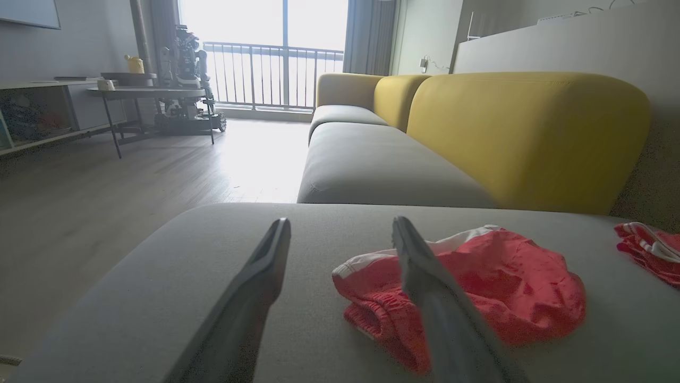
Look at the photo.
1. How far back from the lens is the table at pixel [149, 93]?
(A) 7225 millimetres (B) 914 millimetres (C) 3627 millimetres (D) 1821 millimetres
(D) 1821 millimetres
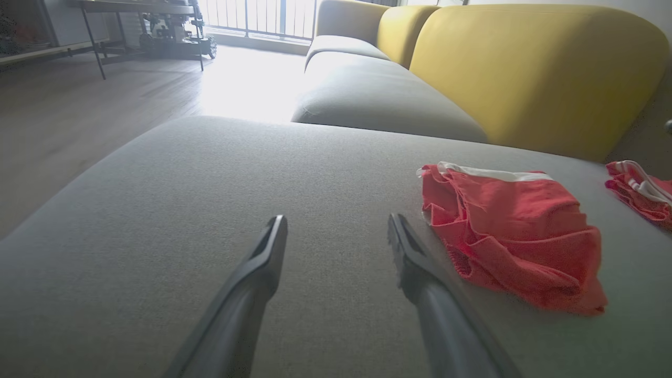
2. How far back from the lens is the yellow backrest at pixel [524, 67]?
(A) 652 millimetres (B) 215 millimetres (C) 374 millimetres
(A) 652 millimetres
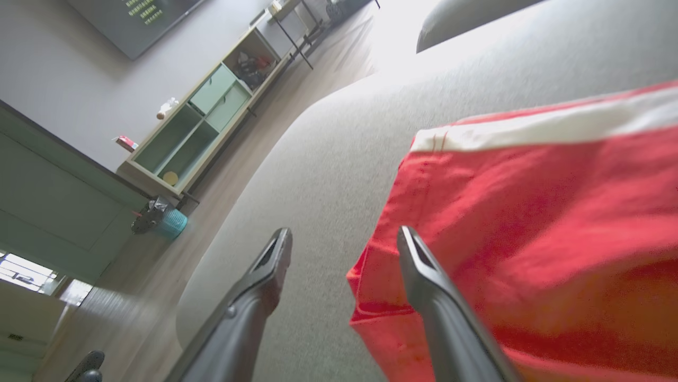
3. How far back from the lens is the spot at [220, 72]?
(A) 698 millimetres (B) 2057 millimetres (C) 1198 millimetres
(B) 2057 millimetres
